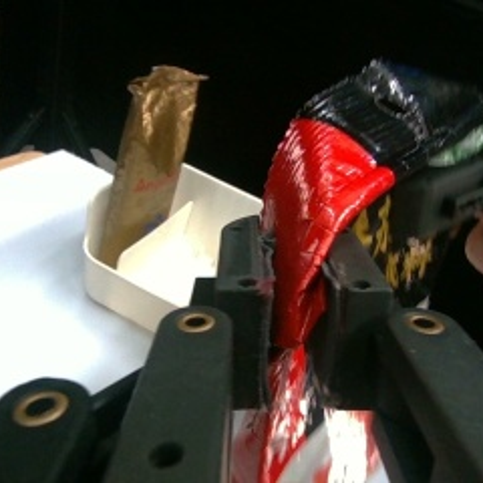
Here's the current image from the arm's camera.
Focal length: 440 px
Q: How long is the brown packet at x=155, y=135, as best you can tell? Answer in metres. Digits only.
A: 0.158
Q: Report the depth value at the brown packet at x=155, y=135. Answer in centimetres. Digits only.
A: 34.3
